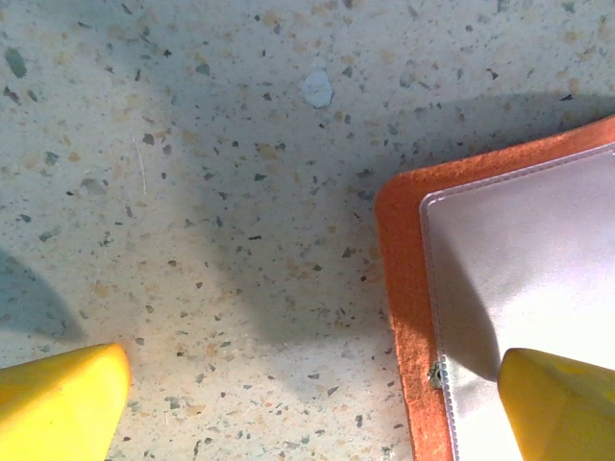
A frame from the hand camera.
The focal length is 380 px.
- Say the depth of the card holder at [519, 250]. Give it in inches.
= 3.8
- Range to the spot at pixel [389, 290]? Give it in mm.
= 93
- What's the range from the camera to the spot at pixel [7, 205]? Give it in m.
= 0.084
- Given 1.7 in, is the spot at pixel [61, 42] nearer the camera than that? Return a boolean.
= false
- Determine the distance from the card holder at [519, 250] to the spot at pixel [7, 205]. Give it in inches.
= 4.9
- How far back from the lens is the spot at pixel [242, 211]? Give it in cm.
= 9.1
